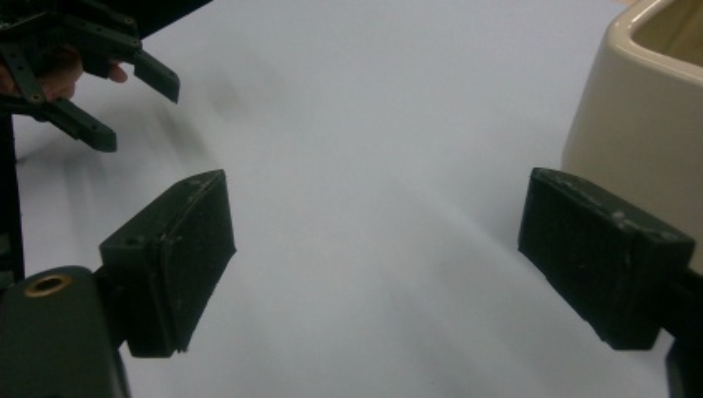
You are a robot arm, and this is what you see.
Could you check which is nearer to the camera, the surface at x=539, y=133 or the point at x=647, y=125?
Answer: point at x=647, y=125
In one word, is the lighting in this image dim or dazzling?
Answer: Dim
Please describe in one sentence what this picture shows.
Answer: The picture shows the two dark jaws of a gripper above a pale surface, with a cream-coloured, glossy container at the right and another dark gripper near a person's fingers at the upper left.
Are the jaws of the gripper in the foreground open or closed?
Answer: The jaws are open.
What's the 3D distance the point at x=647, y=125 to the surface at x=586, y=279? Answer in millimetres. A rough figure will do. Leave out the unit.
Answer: 74
